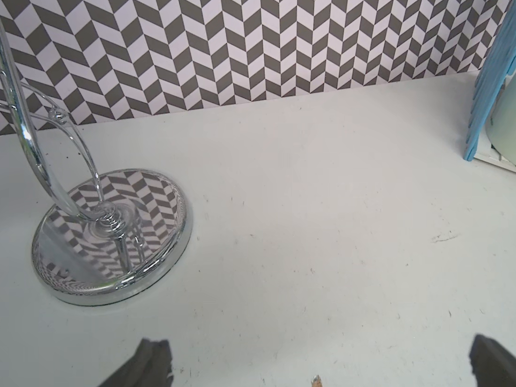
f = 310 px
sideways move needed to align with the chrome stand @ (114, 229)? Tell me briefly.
That's 198mm left.

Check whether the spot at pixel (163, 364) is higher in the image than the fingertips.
No.

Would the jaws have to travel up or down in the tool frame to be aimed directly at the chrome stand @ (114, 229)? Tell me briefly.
Shift down.

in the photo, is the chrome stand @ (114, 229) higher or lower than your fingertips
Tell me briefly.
In the photo, the chrome stand @ (114, 229) appears higher than the fingertips.

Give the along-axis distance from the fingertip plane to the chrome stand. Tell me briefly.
Around 201mm to go.

